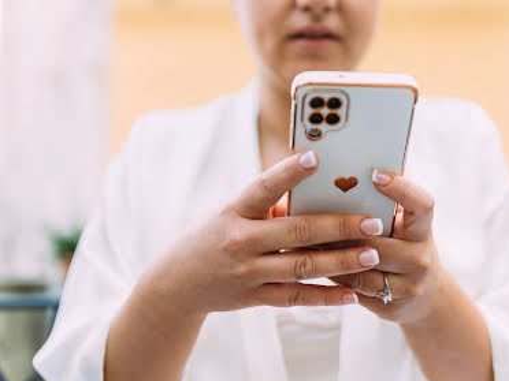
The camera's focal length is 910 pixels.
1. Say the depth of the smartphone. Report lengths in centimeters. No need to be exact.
59
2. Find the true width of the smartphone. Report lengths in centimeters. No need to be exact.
7
